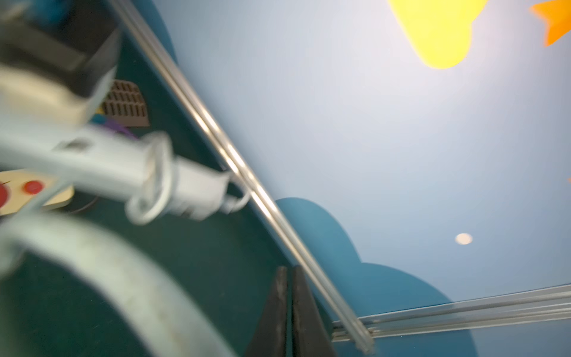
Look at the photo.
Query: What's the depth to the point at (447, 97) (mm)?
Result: 342 mm
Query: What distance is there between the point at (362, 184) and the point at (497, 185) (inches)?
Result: 8.8 in
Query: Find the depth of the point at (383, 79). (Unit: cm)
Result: 36.5 cm
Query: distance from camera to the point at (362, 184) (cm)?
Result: 44.1 cm
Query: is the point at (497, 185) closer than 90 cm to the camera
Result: yes
